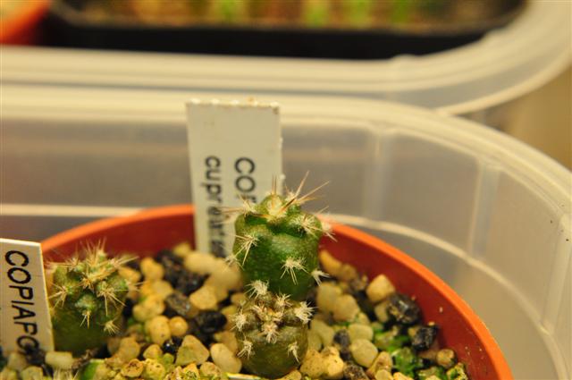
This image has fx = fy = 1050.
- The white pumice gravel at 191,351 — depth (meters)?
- 0.139 meters
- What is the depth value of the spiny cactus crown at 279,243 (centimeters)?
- 13.3 centimeters
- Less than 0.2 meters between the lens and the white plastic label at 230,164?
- yes
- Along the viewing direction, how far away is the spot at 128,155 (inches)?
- 6.4 inches
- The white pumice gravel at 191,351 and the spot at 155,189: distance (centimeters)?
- 3.7 centimeters
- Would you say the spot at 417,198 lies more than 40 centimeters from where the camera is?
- no
